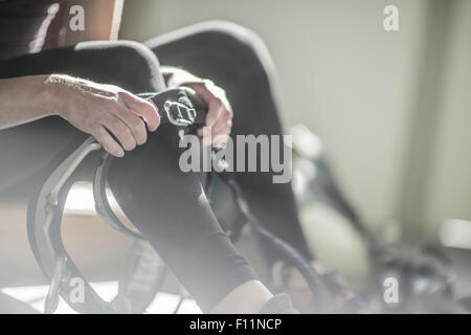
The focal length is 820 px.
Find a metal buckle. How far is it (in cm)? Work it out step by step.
Position in the image: (179, 113)
Opposite edges: (163, 105), (194, 121)
Size in the image = √((194 − 163)² + (121 − 105)²) = 35 px
Real size ≈ 4.6 cm
Depth = focal length × real size ÷ size in the image = 820 × 4.6 ÷ 35 = 107.8 cm
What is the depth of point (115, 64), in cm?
114.4
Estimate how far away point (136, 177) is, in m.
1.09
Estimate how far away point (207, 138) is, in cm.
122.2
